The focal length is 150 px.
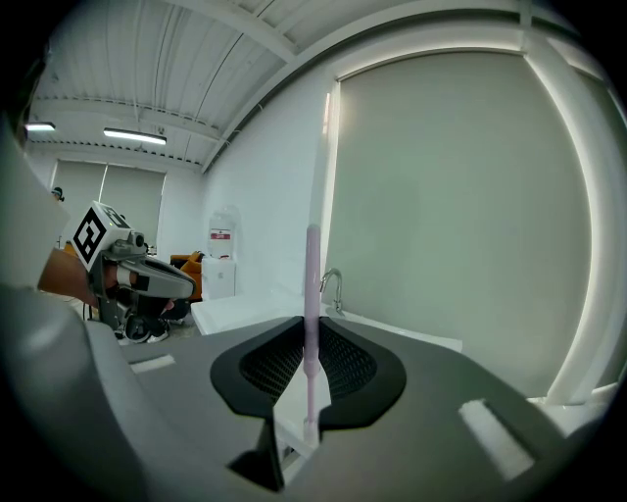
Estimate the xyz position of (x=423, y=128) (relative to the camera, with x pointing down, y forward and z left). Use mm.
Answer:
(-608, 539, -557)

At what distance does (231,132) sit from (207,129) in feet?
1.69

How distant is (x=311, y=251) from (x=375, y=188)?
0.74m

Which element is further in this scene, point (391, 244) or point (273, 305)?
point (273, 305)

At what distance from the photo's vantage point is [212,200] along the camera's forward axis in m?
2.32

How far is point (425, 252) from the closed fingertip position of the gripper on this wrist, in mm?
671

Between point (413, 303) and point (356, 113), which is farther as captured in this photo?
point (356, 113)

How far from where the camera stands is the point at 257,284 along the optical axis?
44.28 inches

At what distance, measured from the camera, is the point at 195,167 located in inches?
112.80

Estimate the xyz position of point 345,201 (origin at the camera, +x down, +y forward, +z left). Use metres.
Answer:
(-0.262, 0.832, -0.171)

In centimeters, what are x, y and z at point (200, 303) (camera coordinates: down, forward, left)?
(27.0, 56.9, 54.8)

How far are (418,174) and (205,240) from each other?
133.40 inches

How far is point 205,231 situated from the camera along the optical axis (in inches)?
103.11

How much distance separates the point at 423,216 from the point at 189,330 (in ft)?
7.57

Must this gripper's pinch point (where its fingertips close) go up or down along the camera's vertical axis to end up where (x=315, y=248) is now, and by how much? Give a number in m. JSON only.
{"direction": "up", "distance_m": 0.051}

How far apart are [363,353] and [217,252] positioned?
1652mm

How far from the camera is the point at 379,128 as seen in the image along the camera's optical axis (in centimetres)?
69.1

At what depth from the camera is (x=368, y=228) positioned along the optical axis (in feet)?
2.41

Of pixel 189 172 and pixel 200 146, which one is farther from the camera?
pixel 189 172

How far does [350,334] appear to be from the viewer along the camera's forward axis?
8.2cm

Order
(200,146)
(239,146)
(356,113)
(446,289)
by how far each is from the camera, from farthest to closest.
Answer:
1. (200,146)
2. (239,146)
3. (356,113)
4. (446,289)

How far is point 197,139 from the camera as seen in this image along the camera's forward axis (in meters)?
2.00

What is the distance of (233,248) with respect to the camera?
4.764ft

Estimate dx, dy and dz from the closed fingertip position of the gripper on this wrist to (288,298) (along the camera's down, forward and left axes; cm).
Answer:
(24.7, 70.9, 15.1)

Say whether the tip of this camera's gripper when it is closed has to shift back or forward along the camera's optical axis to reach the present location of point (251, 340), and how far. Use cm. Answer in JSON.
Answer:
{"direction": "back", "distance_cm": 3.7}

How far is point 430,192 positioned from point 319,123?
30.19 inches

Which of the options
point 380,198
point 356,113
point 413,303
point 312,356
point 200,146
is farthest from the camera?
point 200,146
